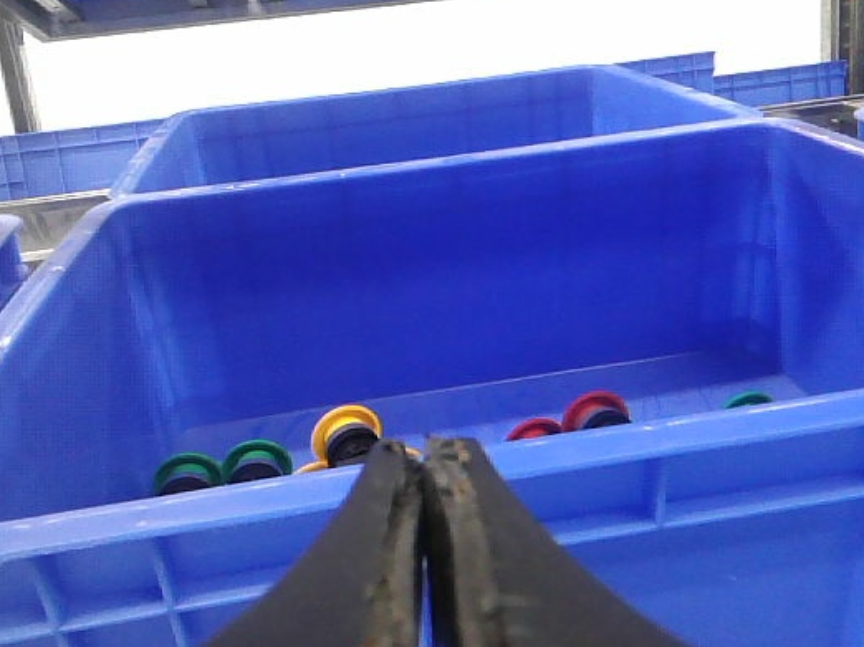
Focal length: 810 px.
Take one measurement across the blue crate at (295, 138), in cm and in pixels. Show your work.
True span ≈ 43.4 cm
Opposite edges: (137, 155), (694, 91)
Apparent span = √((694 - 137)² + (155 - 91)²) = 561 px
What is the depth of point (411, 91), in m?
0.80
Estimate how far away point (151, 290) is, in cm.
49.4
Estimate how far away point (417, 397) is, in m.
0.55
